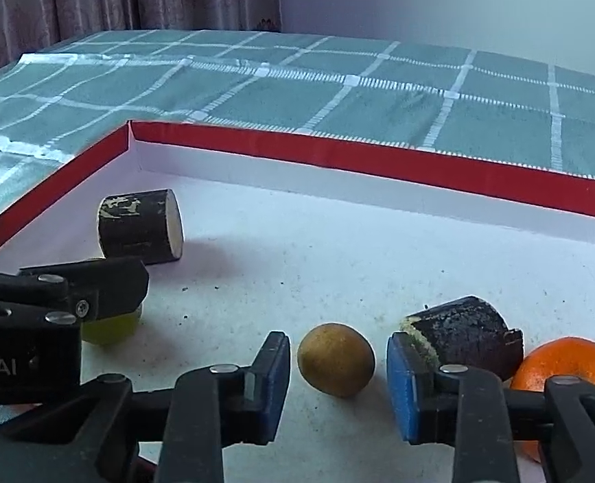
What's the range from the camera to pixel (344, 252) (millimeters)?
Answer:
245 millimeters or so.
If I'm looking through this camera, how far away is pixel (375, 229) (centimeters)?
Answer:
25.8 centimeters.
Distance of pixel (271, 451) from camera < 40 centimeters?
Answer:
yes
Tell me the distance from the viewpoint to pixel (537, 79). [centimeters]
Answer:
Roughly 46.0 centimeters.
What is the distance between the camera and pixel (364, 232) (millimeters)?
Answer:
256 millimeters.
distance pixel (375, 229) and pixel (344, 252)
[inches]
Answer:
~1.0 inches
